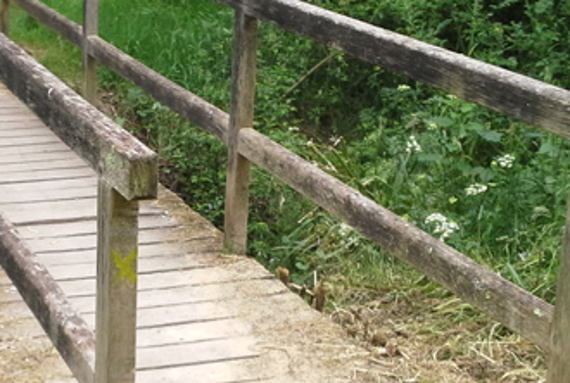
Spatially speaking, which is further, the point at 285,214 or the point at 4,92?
the point at 4,92

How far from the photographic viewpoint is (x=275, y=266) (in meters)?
5.85

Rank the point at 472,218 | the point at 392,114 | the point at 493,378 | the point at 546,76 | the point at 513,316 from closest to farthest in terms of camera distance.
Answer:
the point at 513,316 < the point at 493,378 < the point at 472,218 < the point at 546,76 < the point at 392,114

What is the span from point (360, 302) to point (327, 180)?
851 mm

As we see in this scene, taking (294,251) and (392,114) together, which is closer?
(294,251)

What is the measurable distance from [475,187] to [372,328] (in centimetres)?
101

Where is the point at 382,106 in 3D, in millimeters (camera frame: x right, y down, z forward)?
(633, -558, 8005)

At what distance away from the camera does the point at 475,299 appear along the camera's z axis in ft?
11.7

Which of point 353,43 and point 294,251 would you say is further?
point 294,251

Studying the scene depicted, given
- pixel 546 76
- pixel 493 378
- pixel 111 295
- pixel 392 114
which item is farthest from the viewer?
pixel 392 114

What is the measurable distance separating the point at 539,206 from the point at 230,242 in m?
1.33

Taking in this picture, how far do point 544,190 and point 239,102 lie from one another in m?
1.44

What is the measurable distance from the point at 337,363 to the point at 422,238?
1.89ft

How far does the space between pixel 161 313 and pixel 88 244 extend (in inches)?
29.5

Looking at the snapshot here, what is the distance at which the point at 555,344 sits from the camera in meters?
3.24

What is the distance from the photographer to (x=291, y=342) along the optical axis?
4185 mm

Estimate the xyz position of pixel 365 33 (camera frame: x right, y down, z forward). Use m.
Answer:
(0.25, -0.50, 3.90)

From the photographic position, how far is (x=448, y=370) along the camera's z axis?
13.3ft

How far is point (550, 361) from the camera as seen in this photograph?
3.27 m

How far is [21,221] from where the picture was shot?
5.18m

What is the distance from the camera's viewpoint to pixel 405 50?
368cm

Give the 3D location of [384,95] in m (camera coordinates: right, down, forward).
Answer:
(0.57, -0.55, 7.07)

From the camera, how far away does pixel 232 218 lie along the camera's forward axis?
16.4 ft
